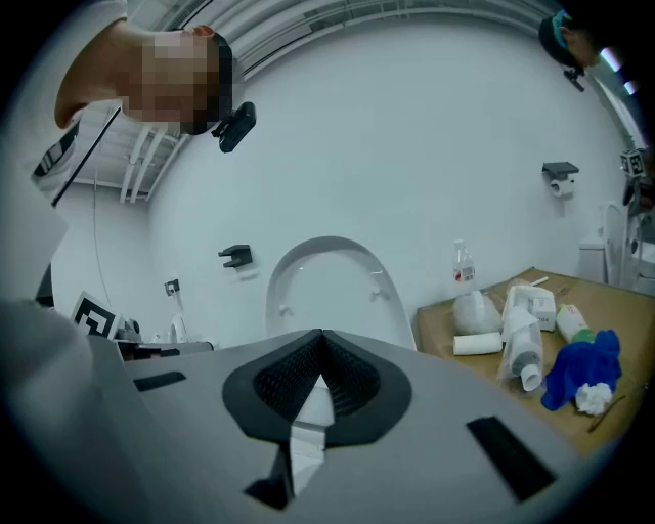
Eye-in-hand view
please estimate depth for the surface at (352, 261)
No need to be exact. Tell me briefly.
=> The camera is 385 millimetres from the surface at (352, 261).
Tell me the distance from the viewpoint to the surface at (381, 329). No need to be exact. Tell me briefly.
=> Close to 338 millimetres.
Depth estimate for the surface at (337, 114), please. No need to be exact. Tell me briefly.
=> 594 millimetres, roughly.
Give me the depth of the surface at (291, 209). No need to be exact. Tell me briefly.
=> Its depth is about 692 millimetres.
